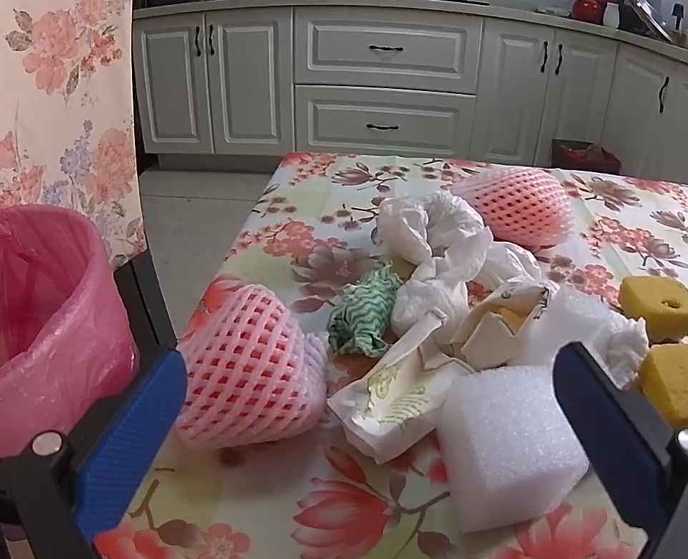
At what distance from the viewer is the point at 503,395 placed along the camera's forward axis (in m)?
0.194

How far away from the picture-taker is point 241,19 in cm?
151.9

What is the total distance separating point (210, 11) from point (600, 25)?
164.3 centimetres

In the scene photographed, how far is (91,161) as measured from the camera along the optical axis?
1.866ft

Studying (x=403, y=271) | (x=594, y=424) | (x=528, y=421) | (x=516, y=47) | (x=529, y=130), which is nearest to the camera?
(x=594, y=424)

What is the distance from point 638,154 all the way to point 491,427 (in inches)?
63.09

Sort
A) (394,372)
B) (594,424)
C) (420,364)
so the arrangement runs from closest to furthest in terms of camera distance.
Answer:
(594,424) → (394,372) → (420,364)

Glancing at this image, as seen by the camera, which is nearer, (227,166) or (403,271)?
(403,271)

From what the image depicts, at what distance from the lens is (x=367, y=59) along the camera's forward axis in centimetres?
157.3

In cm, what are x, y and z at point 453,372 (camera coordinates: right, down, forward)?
(6.5, 5.7, 25.7)

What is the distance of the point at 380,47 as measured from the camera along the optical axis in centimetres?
153.6

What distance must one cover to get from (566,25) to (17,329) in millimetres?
1870

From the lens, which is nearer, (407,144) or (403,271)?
(403,271)

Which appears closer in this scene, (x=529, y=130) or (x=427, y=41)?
(x=427, y=41)

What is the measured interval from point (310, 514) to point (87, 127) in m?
0.595

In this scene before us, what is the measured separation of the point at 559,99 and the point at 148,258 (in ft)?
5.327

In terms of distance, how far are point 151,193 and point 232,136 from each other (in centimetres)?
45.1

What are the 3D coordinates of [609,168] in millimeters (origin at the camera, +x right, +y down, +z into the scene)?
(1029, -408, 1454)

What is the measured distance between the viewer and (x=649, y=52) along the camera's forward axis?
1.144m

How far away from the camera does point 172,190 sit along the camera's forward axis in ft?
6.074

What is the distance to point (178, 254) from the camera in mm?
1467

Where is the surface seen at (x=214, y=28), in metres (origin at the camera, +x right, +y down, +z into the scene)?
(-0.552, -1.008, 1.547)

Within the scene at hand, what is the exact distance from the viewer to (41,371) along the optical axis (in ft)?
0.617
